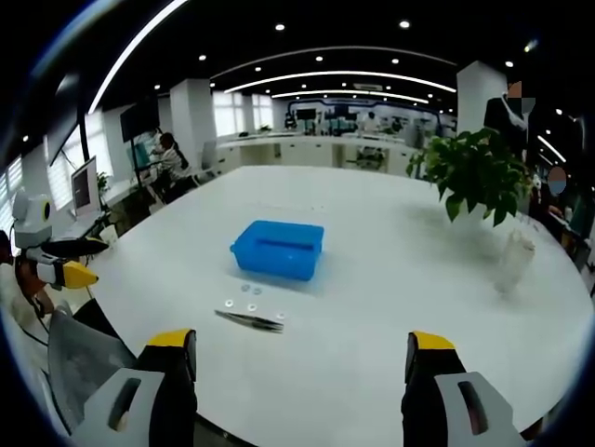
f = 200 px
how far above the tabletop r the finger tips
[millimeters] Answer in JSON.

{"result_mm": 144}

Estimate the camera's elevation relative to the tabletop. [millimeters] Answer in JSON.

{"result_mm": 266}

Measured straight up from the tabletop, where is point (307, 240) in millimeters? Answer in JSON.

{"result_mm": 18}

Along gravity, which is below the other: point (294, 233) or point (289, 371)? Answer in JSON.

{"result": "point (289, 371)"}

